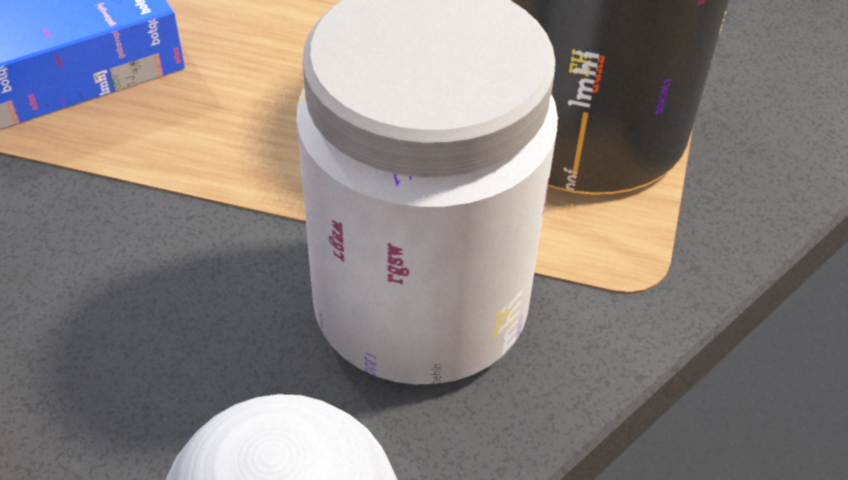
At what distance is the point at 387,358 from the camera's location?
0.973ft

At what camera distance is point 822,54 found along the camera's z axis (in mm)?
416

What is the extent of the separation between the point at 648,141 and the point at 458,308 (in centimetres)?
10.2

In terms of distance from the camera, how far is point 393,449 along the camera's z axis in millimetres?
298

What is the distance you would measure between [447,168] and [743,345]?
121.2 cm

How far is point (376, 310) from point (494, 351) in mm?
42

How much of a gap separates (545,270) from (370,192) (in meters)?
0.106

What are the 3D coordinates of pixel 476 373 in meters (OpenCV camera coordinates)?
(0.015, 0.039, 0.315)

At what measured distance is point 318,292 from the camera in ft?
0.987

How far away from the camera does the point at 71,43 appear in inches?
14.46

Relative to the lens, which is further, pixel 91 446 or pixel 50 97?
pixel 50 97

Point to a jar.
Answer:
(425, 180)

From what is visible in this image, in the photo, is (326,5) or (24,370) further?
(326,5)

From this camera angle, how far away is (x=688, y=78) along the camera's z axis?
12.97 inches

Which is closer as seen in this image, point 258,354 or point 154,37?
point 258,354

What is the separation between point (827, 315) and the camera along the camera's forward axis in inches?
55.47

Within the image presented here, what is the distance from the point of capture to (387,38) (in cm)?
25.6

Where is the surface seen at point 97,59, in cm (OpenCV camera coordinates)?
(-11.5, -6.4, 37.7)
